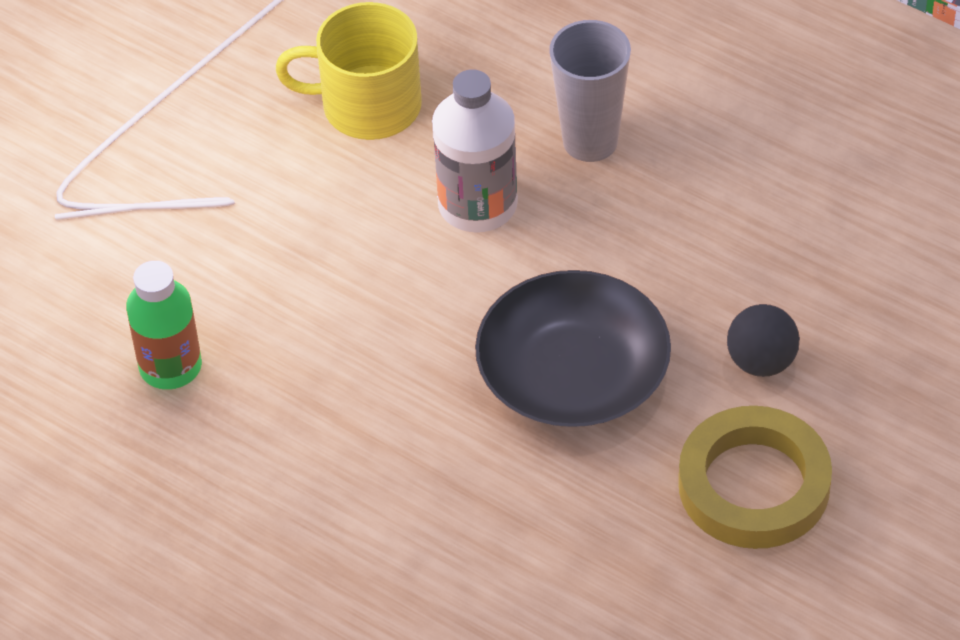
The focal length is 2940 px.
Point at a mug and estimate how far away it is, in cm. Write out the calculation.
Location: (363, 70)
Edges: (321, 26), (414, 119)
Apparent span = √((414 − 321)² + (119 − 26)²) = 132 px
Real span ≈ 11.1 cm
Distance = focal length × real span / apparent span = 2940 × 11.1 / 132 = 247.2 cm
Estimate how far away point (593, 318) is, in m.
2.34
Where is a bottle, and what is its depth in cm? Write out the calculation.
Location: (163, 328)
Edges: (130, 331), (194, 318)
Apparent span = √((194 − 130)² + (331 − 318)²) = 65 px
Real span ≈ 5.0 cm
Distance = focal length × real span / apparent span = 2940 × 5.0 / 65 = 226.2 cm
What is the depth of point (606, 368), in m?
2.31
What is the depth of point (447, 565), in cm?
221.2
